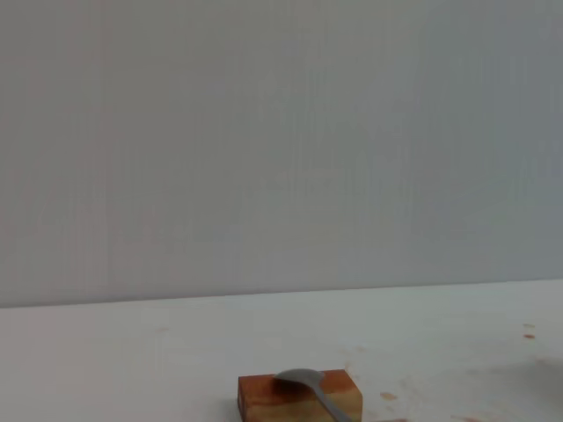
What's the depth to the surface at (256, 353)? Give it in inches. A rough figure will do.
14 in
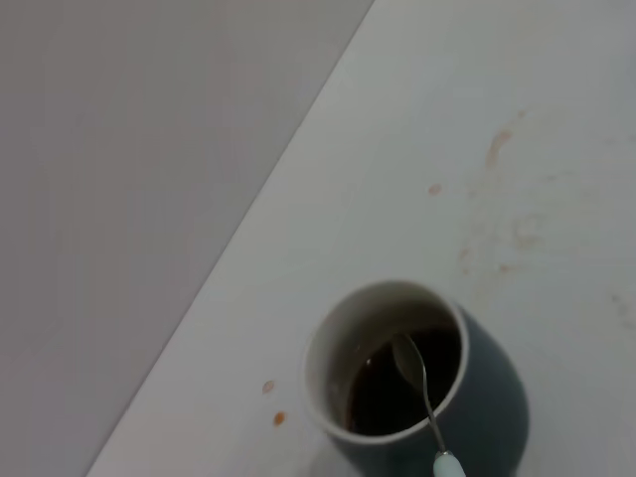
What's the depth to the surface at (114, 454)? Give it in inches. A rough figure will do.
17 in
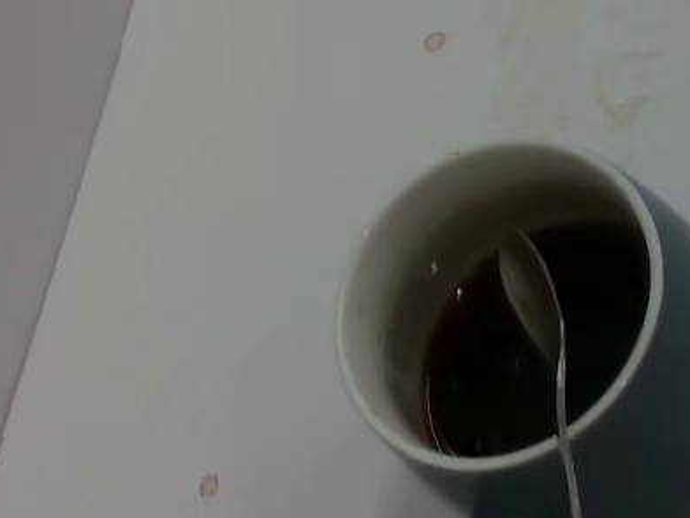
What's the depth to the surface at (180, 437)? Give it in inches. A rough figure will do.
15 in
